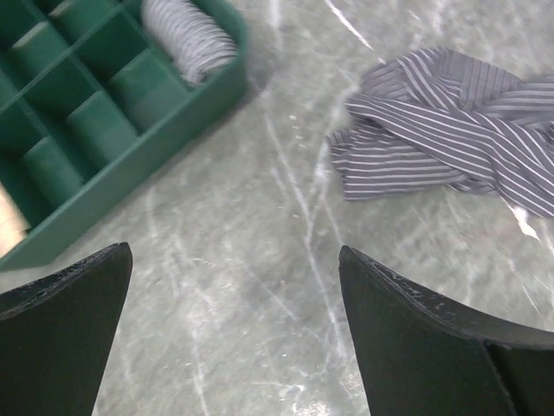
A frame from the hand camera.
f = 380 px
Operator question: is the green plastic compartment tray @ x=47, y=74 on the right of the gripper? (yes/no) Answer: no
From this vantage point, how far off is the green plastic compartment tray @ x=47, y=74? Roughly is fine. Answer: 324mm
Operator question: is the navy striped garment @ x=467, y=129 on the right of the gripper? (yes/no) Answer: yes
